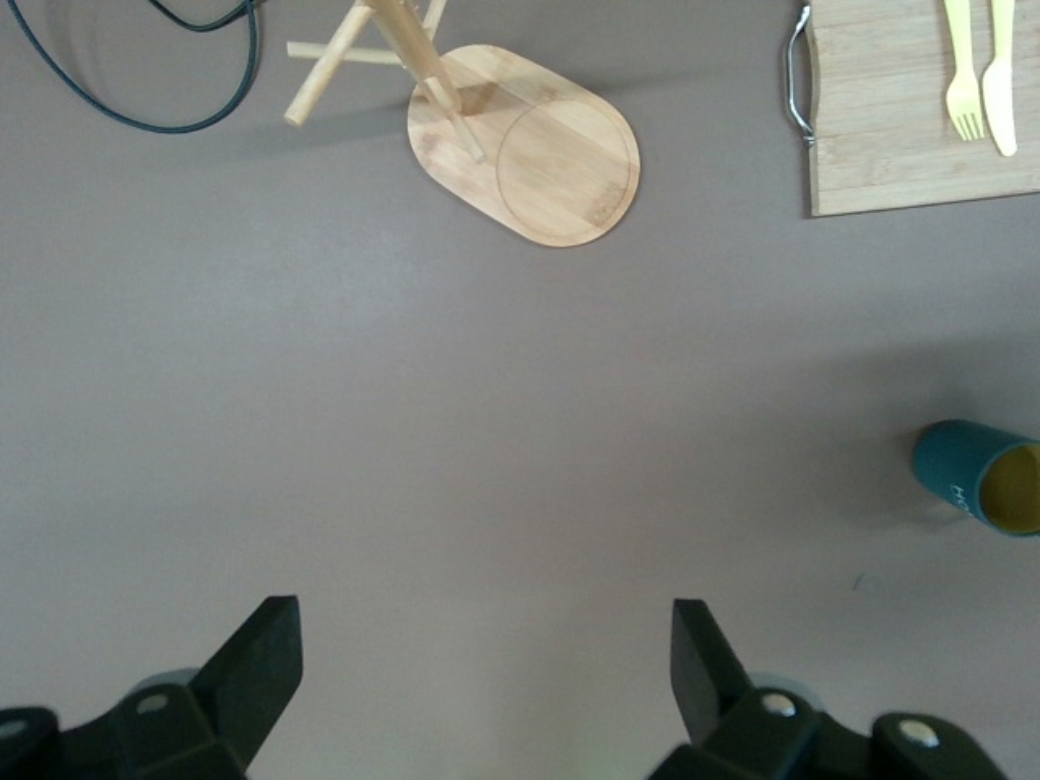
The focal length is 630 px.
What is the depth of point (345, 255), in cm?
59.7
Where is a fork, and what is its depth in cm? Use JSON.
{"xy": [962, 96], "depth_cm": 53.0}
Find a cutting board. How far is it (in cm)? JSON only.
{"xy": [886, 150], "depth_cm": 54.4}
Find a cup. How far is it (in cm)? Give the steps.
Pixel: (980, 467)
Edges: (970, 513), (994, 430)
Apparent size = √((994 − 970)² + (513 − 430)²) = 86 px
Real size ≈ 7.5 cm
Depth = focal length × real size ÷ apparent size = 630 × 7.5 ÷ 86 = 54.9 cm
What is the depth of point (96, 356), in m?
0.624
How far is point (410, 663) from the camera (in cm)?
66.3
